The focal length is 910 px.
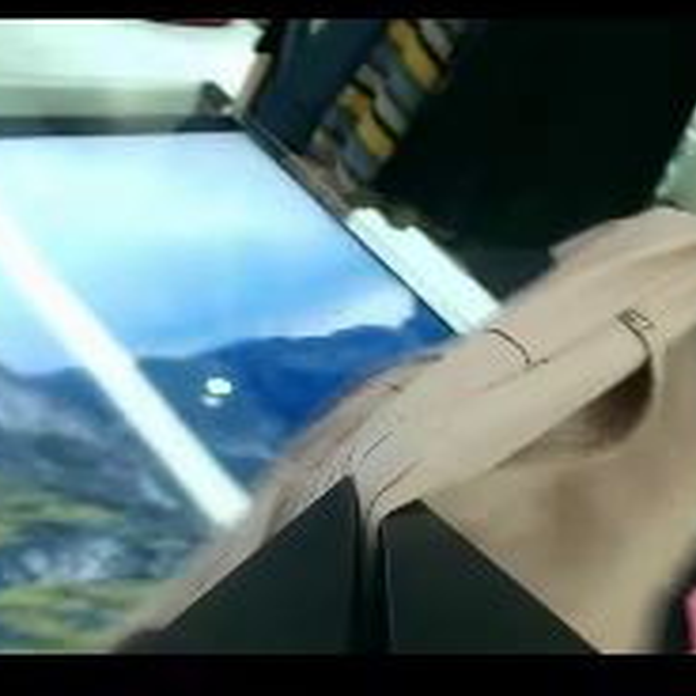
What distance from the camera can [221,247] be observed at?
1.072 metres

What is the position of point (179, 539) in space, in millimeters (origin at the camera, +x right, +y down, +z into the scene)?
(-137, 156, 739)

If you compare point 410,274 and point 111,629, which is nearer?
point 111,629

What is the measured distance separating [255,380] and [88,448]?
0.207 meters

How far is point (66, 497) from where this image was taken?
72.1 centimetres

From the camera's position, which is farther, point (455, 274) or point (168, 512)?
point (455, 274)

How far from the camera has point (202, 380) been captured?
890 millimetres

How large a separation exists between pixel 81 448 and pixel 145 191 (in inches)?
16.86

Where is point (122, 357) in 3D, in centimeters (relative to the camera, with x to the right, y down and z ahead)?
(-21.5, 0.9, 86.6)

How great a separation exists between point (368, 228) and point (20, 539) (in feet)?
2.341

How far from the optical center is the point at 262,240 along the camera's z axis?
1.124 meters

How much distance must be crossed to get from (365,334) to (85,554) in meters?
0.469

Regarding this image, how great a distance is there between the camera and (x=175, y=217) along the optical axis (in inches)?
42.47

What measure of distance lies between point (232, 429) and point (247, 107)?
67.8 cm

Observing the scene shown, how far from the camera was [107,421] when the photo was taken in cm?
79.8

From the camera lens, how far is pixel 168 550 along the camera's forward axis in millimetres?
727

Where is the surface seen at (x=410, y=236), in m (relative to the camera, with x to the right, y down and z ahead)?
(0.089, -0.159, 1.295)

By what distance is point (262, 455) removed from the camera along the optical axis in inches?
33.40

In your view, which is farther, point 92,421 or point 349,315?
point 349,315

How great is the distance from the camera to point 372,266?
119.3cm

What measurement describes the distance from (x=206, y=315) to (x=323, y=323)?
0.483 ft
